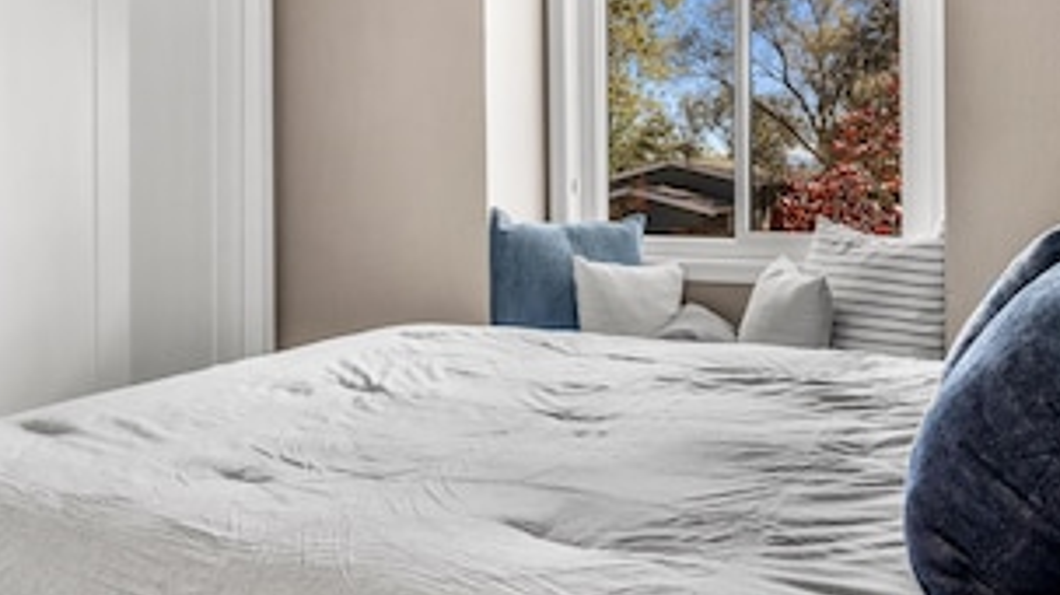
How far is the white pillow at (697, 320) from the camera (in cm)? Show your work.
Edge pixels: (660, 330), (737, 336)
True size: about 22.6 cm
Apparent size = sqrt((737 - 660)^2 + (336 - 330)^2) = 77 px
Focal length: about 1110 px
Depth = focal length * true size / apparent size = 1110 * 22.6 / 77 = 325.8 cm
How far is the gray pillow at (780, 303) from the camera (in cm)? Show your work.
Edge pixels: (739, 323), (834, 323)
True size: about 25.4 cm
Apparent size = 834 - 739 = 95 px
Depth = focal length * true size / apparent size = 1110 * 25.4 / 95 = 296.8 cm
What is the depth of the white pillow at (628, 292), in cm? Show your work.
Edge pixels: (574, 294), (683, 294)
True size: about 32.3 cm
Apparent size = 683 - 574 = 109 px
Depth = focal length * true size / apparent size = 1110 * 32.3 / 109 = 328.9 cm
